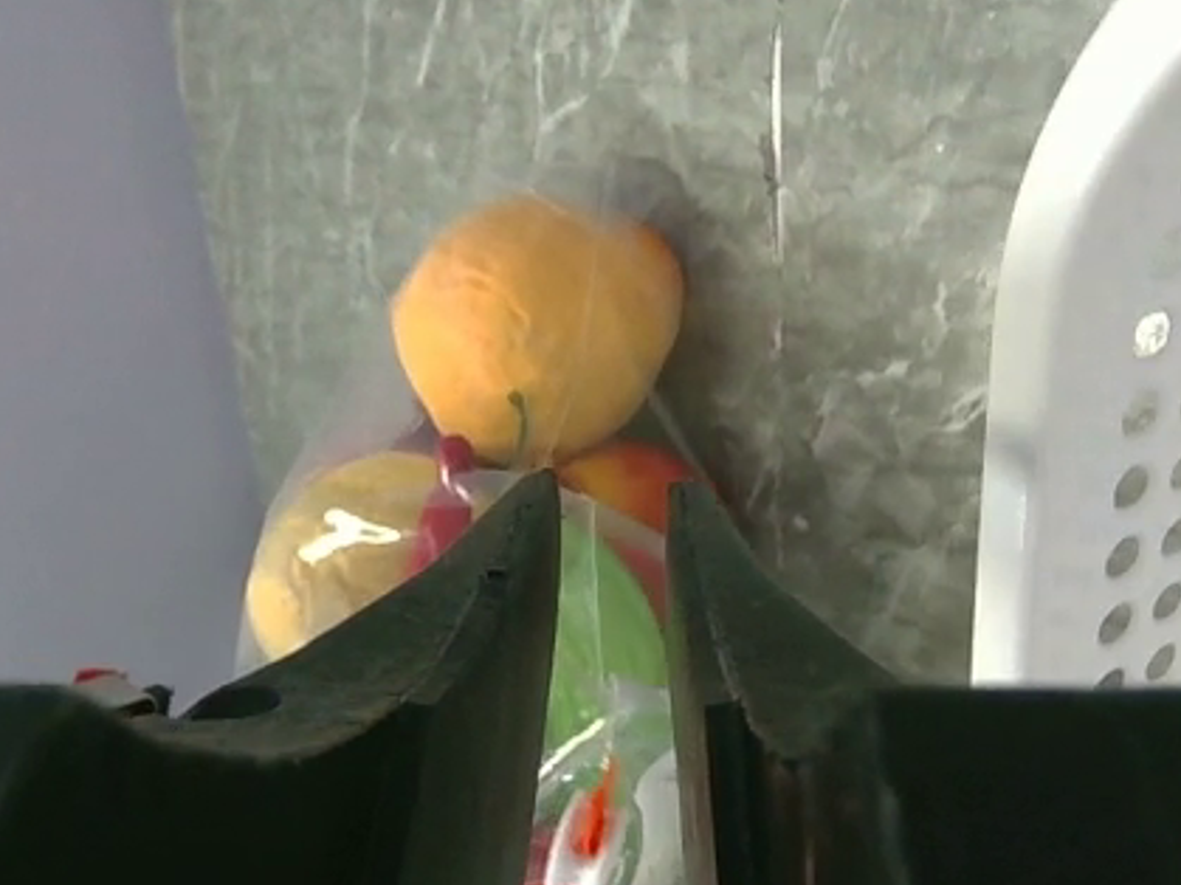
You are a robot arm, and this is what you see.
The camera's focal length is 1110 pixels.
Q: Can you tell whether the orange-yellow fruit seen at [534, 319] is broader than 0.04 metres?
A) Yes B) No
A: A
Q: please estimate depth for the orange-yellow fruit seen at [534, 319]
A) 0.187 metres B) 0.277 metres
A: B
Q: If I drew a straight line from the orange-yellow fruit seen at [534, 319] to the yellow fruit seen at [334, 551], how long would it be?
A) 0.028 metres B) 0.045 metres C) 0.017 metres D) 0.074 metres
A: D
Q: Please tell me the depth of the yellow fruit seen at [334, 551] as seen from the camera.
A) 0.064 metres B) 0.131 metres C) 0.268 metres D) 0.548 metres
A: C
